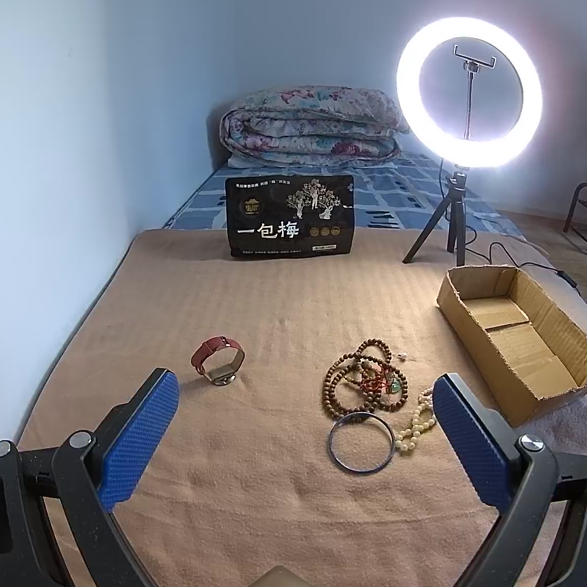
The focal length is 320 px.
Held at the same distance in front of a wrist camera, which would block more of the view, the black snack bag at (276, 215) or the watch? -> the black snack bag
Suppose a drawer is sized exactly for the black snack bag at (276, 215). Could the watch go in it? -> yes
